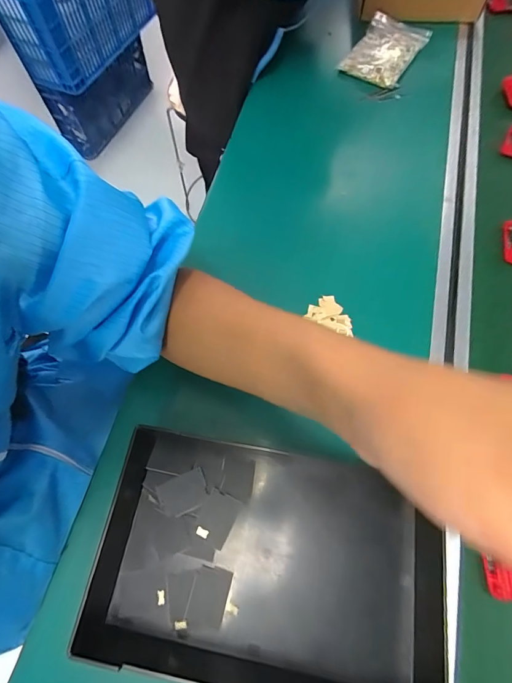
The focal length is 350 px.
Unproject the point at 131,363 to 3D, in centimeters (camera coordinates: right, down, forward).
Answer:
(-10.4, 1.8, 29.3)

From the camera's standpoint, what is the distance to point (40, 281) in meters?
0.23

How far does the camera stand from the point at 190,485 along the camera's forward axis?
31.9 cm

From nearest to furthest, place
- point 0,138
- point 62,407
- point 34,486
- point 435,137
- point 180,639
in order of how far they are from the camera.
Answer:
point 0,138 → point 180,639 → point 34,486 → point 62,407 → point 435,137

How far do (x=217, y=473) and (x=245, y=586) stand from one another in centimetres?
9.2

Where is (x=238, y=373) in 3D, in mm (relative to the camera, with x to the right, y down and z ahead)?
(-12, 23, 249)

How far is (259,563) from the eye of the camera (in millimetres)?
301

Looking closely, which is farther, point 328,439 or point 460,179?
point 460,179

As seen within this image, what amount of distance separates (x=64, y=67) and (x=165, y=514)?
133.8 cm

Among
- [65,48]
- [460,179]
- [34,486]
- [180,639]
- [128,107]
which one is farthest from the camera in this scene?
[128,107]

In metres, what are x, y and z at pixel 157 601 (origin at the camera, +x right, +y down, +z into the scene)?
(-0.082, 0.215, 0.294)

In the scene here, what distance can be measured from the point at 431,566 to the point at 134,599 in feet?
0.82

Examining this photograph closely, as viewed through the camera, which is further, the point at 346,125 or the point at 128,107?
the point at 128,107

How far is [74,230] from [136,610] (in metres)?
0.30

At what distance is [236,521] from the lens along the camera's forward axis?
309 millimetres

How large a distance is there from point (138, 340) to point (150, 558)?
0.19 metres

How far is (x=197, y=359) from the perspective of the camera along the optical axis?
0.28 m

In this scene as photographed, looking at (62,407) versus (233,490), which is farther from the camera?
(62,407)

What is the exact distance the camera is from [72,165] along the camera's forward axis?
23.1 centimetres

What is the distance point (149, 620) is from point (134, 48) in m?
1.87

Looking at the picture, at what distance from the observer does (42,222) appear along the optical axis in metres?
0.21

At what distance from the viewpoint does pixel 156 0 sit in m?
0.51

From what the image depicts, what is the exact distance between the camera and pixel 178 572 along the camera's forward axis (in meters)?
0.30
